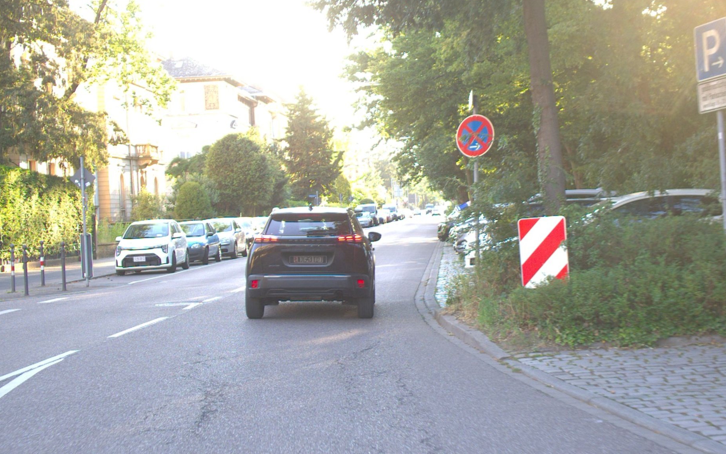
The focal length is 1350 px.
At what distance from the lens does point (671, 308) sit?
1374cm

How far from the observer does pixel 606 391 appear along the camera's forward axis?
11324mm

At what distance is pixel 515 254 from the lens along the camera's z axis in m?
16.6

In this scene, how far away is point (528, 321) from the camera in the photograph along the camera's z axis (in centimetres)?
1459

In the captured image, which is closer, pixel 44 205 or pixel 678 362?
pixel 678 362

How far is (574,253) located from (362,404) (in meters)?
4.60

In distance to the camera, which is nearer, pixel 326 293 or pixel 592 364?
pixel 592 364

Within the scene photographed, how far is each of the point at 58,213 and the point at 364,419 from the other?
122ft

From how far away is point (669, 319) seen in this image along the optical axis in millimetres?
13950

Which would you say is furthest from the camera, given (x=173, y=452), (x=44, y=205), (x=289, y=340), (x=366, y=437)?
(x=44, y=205)

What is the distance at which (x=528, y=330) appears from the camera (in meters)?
14.5

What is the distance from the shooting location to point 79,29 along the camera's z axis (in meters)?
43.9

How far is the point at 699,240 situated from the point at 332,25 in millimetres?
6028

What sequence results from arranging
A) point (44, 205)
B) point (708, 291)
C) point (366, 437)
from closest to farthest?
point (366, 437)
point (708, 291)
point (44, 205)

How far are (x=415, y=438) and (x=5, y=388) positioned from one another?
4330mm

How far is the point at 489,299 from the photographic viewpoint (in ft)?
52.3

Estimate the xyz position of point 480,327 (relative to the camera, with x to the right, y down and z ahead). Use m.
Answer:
(1.40, 1.18, 16.09)

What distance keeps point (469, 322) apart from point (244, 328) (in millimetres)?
2935

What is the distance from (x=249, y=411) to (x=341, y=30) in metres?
8.54

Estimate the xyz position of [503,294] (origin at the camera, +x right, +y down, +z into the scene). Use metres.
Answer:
(1.67, 0.79, 15.99)

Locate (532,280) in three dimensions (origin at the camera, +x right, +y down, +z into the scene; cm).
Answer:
(206, 65, 1637)

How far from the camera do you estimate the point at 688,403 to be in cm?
1038

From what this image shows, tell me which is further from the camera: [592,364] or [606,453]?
[592,364]
